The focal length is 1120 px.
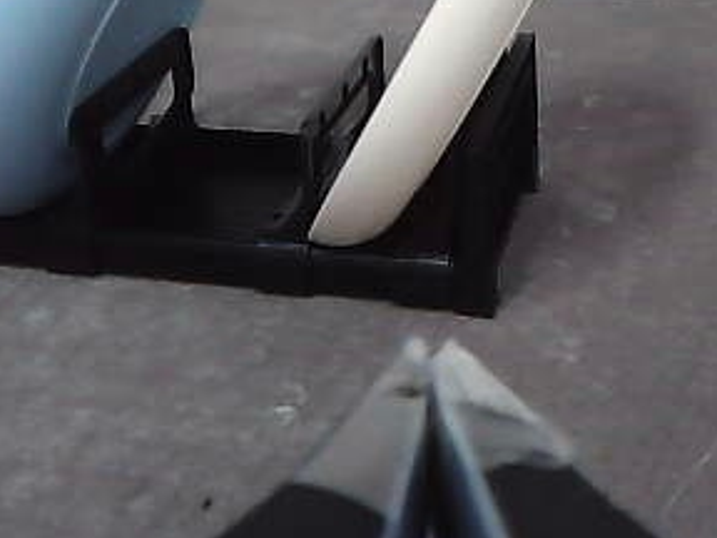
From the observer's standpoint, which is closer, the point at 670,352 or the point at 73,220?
the point at 670,352

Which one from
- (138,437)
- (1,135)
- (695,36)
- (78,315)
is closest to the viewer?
(138,437)

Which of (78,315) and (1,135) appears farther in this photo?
(78,315)

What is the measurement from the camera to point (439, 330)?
1.476 feet

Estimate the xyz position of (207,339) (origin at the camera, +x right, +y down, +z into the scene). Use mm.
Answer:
(-60, 28, 456)

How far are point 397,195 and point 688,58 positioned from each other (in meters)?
0.31

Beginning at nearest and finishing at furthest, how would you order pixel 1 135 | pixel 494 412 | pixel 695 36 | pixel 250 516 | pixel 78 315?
pixel 250 516 → pixel 494 412 → pixel 1 135 → pixel 78 315 → pixel 695 36

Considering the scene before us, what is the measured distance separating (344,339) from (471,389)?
323 millimetres

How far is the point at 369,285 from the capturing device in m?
0.47

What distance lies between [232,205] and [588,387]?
20.7 cm

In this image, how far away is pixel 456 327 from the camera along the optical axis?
45.1cm

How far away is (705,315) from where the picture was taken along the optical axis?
0.44 metres

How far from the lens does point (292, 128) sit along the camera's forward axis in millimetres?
621

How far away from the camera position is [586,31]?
2.296 feet

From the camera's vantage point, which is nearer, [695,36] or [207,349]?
[207,349]

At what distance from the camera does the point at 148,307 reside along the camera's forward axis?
1.571 ft

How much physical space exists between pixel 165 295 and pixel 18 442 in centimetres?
9.4

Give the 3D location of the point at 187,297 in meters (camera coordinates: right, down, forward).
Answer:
(-0.072, 0.012, 0.482)

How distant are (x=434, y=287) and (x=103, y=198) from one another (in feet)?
0.52

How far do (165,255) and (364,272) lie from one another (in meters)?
0.09

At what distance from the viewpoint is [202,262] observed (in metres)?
0.48

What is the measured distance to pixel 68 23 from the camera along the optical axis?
1.375 feet

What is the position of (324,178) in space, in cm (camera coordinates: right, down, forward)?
(-1.5, -3.9, 48.7)
